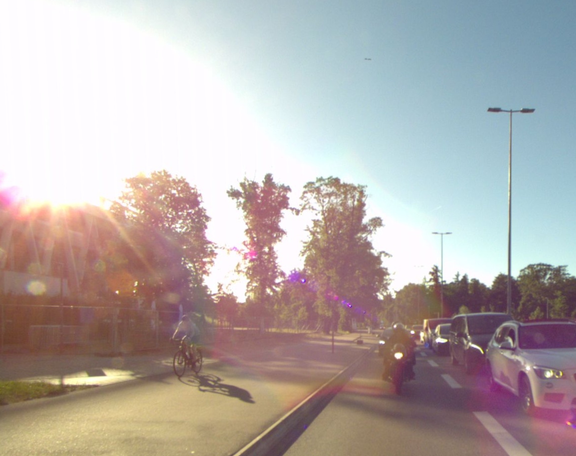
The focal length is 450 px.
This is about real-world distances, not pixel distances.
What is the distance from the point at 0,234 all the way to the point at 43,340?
73.3m

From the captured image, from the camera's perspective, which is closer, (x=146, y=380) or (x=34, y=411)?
(x=34, y=411)

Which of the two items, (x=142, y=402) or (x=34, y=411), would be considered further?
(x=142, y=402)

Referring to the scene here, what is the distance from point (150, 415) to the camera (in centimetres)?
798

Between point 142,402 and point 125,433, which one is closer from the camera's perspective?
point 125,433

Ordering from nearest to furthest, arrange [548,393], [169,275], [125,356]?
[548,393] → [125,356] → [169,275]

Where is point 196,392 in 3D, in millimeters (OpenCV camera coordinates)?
(-1980, 3661, 10424)

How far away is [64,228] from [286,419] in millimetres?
88273

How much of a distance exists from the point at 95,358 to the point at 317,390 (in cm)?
1308

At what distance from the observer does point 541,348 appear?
25.0ft

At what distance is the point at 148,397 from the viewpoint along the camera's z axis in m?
9.84

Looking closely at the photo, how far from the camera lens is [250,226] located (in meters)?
57.2

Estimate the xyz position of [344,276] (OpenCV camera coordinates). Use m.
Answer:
(7.62, 6.11, 59.17)

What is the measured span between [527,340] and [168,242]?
1896 inches

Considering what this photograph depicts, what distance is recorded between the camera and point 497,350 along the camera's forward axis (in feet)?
28.4

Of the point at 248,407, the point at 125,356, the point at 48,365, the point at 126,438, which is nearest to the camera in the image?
the point at 126,438

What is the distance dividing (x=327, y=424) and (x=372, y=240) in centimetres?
6146

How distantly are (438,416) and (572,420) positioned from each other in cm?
227

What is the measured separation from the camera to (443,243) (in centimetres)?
5148

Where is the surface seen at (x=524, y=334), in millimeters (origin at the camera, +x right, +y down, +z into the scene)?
(4330, 1850, 7468)

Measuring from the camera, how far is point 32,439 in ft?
21.7

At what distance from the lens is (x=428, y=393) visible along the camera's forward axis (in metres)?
9.67

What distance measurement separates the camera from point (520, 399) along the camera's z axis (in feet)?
21.3
